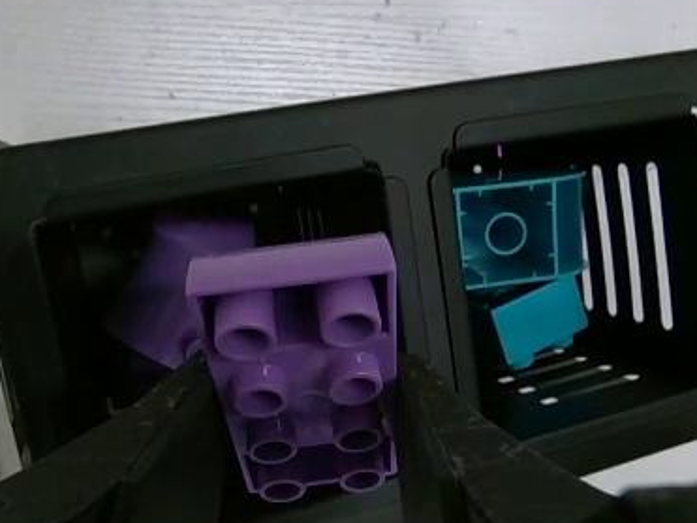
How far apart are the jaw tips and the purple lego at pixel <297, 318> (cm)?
about 2.1 cm
